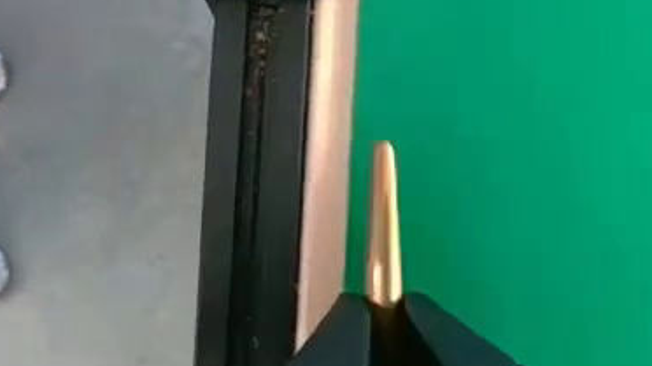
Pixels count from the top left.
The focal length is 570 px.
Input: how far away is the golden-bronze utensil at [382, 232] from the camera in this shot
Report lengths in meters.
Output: 0.10 m
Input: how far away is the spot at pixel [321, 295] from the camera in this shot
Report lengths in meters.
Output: 0.10 m
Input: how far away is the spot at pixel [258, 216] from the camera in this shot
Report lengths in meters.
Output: 0.11 m
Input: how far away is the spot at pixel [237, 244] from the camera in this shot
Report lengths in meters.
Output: 0.10 m
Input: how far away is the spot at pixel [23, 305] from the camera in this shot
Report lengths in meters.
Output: 0.72 m
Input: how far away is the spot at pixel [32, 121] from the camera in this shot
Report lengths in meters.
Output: 0.74 m
